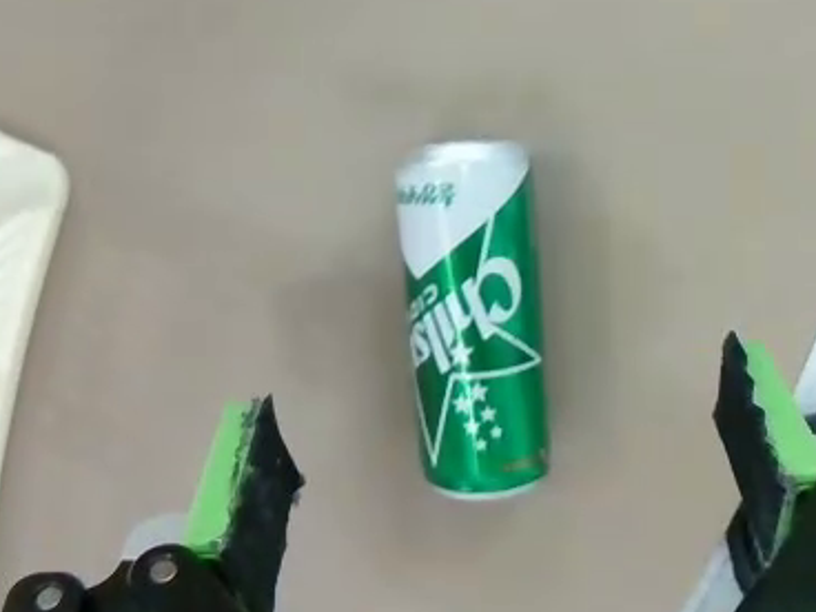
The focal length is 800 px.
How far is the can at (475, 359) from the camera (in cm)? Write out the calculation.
Real size ≈ 13.7 cm
Edge pixels: (460, 144), (486, 497)
Size in the image = √((486 − 460)² + (497 − 144)²) = 354 px
Distance from the camera = focal length × real size / size in the image = 800 × 13.7 / 354 = 31.0 cm
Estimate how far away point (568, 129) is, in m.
0.334
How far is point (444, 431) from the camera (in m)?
0.299
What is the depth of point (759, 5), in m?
0.331
